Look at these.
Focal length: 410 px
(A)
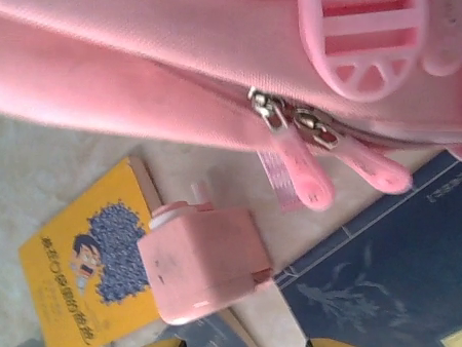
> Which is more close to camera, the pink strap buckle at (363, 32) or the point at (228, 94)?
pink strap buckle at (363, 32)
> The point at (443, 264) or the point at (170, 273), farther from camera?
point at (170, 273)
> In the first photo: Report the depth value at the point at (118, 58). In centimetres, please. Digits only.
13.5
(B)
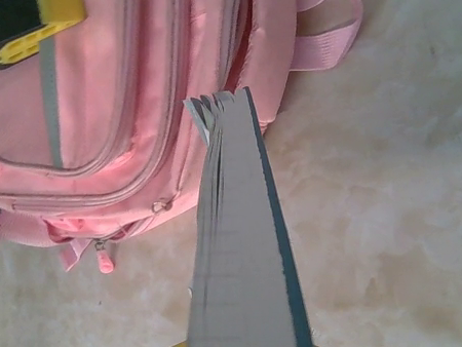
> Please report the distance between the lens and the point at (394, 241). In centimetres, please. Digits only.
26.0
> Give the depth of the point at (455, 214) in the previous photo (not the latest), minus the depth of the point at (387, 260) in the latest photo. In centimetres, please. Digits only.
-4.1
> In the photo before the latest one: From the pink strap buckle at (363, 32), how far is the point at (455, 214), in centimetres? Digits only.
15.7
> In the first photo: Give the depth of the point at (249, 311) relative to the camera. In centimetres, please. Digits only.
31.4
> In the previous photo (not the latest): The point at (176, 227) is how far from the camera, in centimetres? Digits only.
25.6
